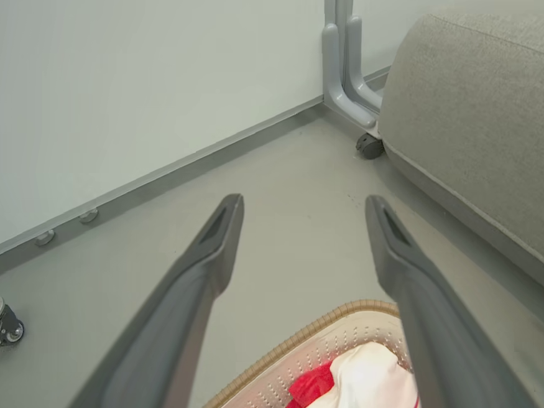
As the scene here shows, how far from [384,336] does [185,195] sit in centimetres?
46.9

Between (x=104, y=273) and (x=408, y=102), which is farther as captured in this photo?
(x=104, y=273)

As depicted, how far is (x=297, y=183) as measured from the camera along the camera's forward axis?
63.4cm

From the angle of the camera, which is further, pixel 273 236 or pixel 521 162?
pixel 273 236

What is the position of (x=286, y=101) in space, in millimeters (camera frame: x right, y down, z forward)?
(34, -226, 665)

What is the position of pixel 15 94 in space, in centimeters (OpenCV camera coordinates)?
(-34.1, -14.5, 41.1)

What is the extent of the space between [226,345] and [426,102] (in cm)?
44.8

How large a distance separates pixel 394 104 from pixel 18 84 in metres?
0.532

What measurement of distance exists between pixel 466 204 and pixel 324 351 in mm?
285

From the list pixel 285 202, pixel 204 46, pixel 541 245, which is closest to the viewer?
pixel 541 245

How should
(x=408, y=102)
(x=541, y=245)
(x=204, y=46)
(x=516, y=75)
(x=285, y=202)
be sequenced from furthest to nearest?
(x=285, y=202) → (x=204, y=46) → (x=408, y=102) → (x=541, y=245) → (x=516, y=75)

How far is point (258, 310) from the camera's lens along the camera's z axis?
0.479 metres

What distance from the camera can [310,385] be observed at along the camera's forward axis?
1.134 feet

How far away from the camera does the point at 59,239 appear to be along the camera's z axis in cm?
62.1

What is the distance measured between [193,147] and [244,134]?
0.113 m

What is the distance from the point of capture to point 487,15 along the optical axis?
328 mm

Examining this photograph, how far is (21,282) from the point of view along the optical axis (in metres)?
0.568

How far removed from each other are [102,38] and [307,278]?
46.4 cm

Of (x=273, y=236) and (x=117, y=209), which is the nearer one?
(x=273, y=236)

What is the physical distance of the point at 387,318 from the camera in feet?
1.043

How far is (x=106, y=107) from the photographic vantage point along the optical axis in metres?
0.484

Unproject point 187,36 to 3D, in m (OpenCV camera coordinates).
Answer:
(-0.133, -0.264, 0.476)

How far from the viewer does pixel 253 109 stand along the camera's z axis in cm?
63.2
